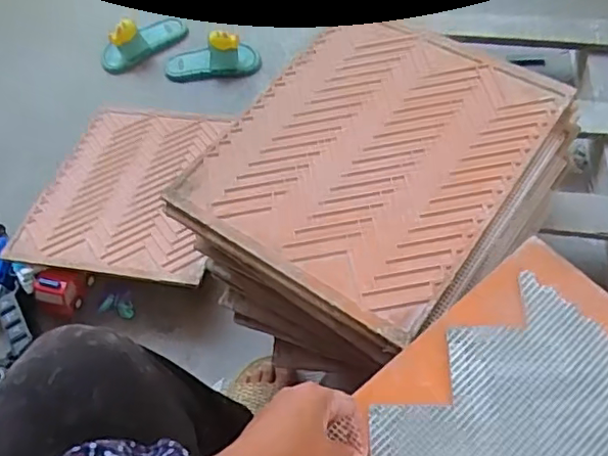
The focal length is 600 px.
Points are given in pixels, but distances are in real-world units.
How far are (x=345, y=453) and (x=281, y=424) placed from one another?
2.77 inches

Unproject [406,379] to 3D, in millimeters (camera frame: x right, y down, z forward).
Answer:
(80, 119, 469)

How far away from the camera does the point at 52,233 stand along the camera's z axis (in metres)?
0.78

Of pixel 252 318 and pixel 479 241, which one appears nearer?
pixel 479 241

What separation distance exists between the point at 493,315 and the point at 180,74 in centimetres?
67.3

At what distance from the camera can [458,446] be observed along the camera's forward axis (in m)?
0.44

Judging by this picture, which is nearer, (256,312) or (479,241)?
(479,241)

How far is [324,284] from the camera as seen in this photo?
0.54 m

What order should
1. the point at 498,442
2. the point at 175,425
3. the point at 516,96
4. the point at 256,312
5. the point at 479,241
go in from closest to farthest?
the point at 175,425 < the point at 498,442 < the point at 479,241 < the point at 516,96 < the point at 256,312

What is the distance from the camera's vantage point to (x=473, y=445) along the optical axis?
1.458 feet

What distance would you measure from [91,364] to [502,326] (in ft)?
1.02

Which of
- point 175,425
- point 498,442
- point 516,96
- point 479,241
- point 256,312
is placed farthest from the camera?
point 256,312

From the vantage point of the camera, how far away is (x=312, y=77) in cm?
65.6

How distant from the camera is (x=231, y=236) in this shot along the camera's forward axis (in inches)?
22.35

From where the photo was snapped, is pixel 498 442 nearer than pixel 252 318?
Yes

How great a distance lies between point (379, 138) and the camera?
2.016 feet

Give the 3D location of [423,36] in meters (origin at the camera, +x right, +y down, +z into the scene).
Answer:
(0.134, -0.215, 0.673)

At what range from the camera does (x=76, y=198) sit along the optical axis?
2.670 ft

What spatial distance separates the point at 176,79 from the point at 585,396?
757mm

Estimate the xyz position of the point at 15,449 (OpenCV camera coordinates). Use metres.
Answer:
(-0.161, 0.124, 0.327)

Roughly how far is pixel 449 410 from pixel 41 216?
1.942 feet

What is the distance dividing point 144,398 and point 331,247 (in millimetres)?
244

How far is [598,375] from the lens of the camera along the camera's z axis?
0.46 m
